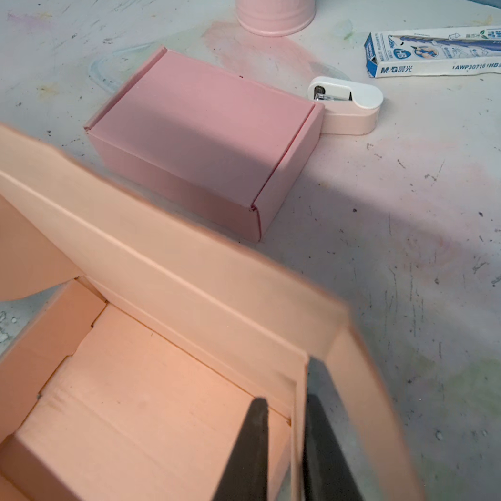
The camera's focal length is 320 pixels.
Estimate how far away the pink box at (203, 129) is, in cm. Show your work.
Real span ≈ 10.9 cm
Endpoints: (168, 198), (232, 73)
Apparent span = √((232 − 168)² + (198 − 73)²) = 140 px
Depth = focal length × real span ÷ apparent span = 320 × 10.9 ÷ 140 = 24.9 cm
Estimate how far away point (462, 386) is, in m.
0.197
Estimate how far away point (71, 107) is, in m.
0.320
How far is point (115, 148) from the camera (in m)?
0.240
